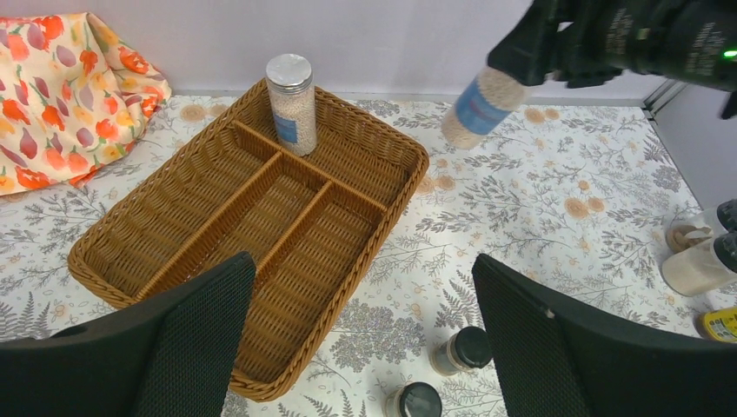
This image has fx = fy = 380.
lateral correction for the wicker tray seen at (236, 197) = left by 16.8 centimetres
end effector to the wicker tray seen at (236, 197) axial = 23.7 centimetres
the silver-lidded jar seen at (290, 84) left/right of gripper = left
